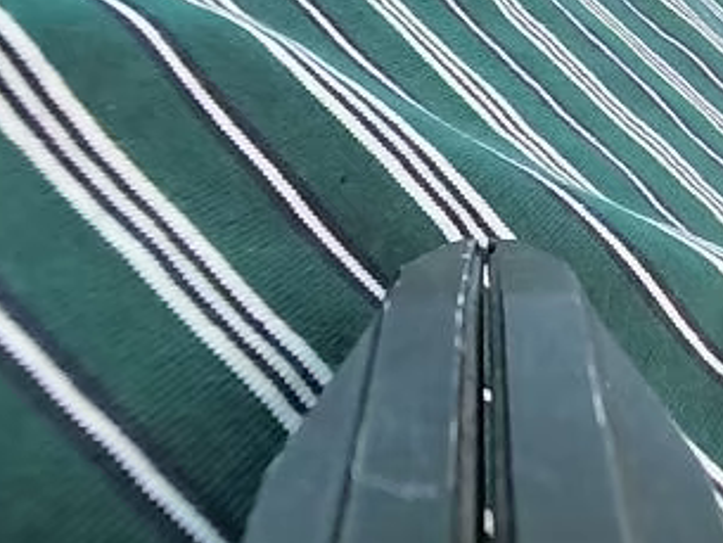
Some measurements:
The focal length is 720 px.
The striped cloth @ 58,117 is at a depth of 10.0 cm.
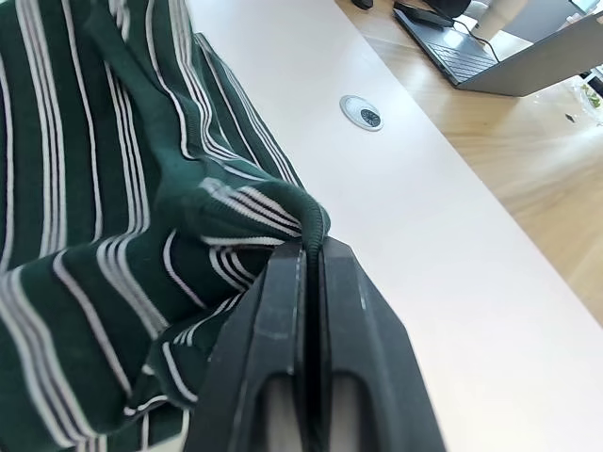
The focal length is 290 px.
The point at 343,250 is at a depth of 8.3 cm.
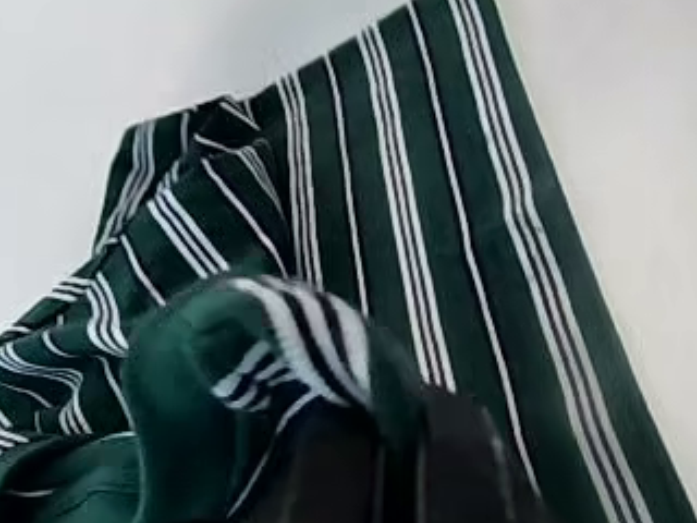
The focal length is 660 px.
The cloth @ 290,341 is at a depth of 7.7 cm.
